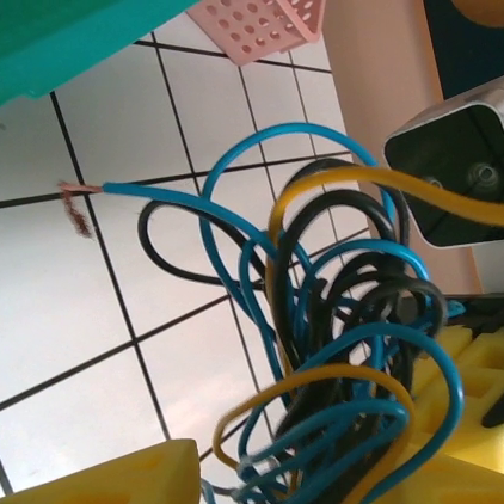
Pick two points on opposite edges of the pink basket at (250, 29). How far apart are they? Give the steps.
True size ≈ 9.7 cm
Edges: (206, 32), (320, 32)
Apparent size = 320 − 206 = 114 px
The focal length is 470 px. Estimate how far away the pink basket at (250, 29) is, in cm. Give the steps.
Depth = focal length × true size / apparent size = 470 × 9.7 / 114 = 40.0 cm
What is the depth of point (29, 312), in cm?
25.7
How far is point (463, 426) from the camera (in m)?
0.10
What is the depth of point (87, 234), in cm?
29.1
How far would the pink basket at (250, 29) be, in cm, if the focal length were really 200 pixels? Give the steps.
Depth = focal length × true size / apparent size = 200 × 9.7 / 114 = 17.0 cm
